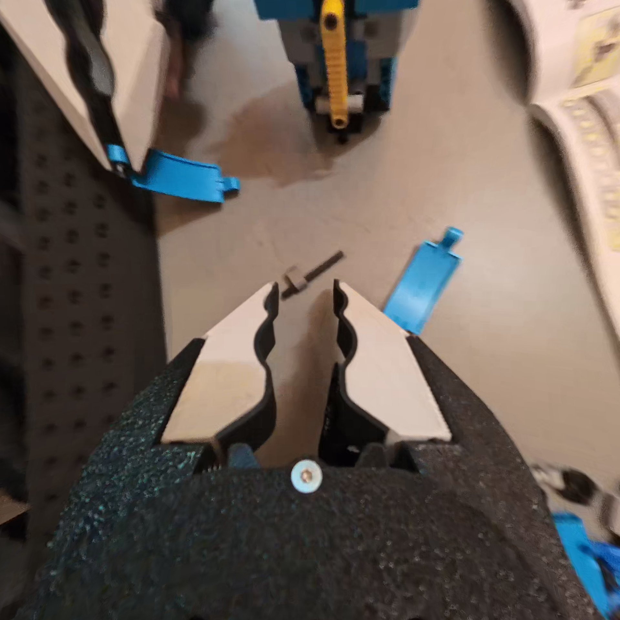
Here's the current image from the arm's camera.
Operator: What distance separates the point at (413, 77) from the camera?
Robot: 17.0 centimeters
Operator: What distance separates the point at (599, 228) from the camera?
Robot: 13.7 centimeters
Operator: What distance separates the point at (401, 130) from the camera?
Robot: 16.8 centimeters
